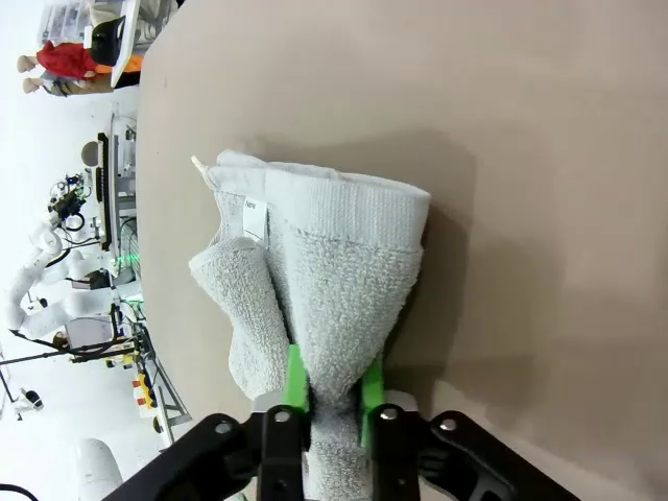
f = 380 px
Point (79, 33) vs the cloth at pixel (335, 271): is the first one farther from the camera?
Yes.
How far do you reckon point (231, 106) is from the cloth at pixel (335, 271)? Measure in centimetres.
20.4 centimetres.
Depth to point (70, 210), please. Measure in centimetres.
144.6 centimetres.
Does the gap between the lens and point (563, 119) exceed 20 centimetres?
No.
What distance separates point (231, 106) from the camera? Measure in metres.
0.266 metres.
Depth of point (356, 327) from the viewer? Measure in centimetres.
12.3 centimetres.
